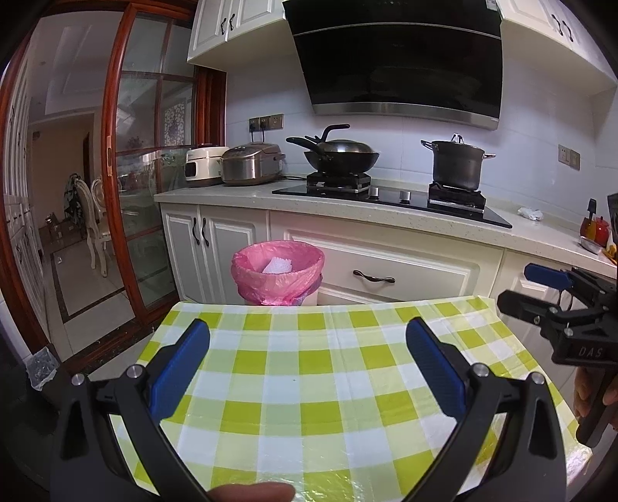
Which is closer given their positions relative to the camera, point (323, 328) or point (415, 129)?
point (323, 328)

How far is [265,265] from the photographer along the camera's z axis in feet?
2.42

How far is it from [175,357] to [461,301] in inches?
25.81

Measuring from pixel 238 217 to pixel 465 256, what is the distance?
2.513 ft

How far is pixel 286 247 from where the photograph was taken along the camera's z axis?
0.74 meters

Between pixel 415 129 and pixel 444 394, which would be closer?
pixel 444 394

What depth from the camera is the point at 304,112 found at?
116.5 centimetres

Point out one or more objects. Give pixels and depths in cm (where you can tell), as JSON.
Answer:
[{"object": "wok", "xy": [340, 156], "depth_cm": 78.7}, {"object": "bin", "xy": [278, 272]}, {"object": "pot", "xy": [458, 164], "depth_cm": 63.6}, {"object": "table", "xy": [294, 390], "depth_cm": 32.6}, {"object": "white cabinets", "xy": [386, 267], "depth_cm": 66.4}]

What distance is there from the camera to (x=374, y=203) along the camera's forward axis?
0.66 meters

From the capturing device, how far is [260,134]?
133.2 cm

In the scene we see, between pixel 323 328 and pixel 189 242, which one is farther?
pixel 189 242

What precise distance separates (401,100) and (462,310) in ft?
2.87

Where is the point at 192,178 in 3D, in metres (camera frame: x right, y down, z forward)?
(-0.635, -0.418, 1.161)

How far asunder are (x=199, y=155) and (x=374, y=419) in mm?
1340

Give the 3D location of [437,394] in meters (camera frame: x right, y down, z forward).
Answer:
(0.052, 0.056, 0.074)

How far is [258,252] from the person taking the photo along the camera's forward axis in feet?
2.37

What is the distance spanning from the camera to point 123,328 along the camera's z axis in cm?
119.0

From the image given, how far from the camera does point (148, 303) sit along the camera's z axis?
4.266 ft
